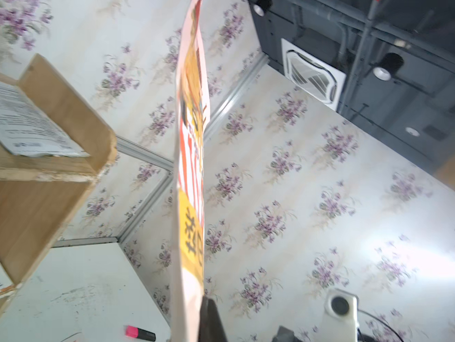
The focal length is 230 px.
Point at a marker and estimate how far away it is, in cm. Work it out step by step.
Location: (133, 332)
Edges: (125, 329), (155, 338)
Size in the image = sqrt((155 - 125)^2 + (338 - 329)^2) = 31 px
True size: about 10.0 cm
Depth = focal length * true size / size in the image = 230 * 10.0 / 31 = 74.2 cm
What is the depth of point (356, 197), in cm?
77.1
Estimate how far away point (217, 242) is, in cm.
91.2
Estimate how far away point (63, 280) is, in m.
0.668
